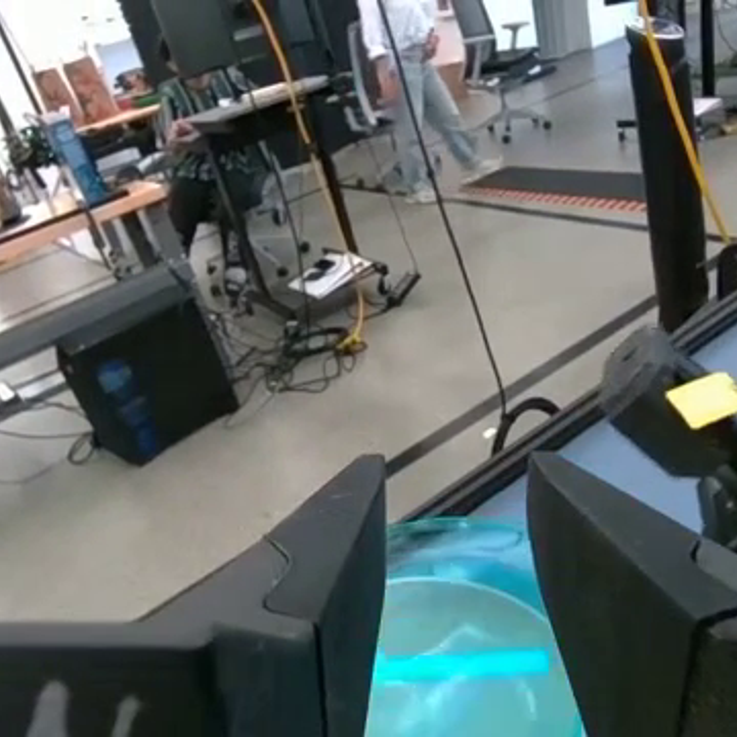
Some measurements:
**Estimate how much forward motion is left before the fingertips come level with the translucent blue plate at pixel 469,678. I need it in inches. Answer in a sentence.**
The approach-axis offset between the TCP and the translucent blue plate at pixel 469,678 is 6.2 in.

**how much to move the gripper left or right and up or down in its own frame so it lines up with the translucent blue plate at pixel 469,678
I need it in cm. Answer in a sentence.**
To line the gripper up with the translucent blue plate at pixel 469,678 in its own frame, it should move 2.8 cm to the right and 19.5 cm down.

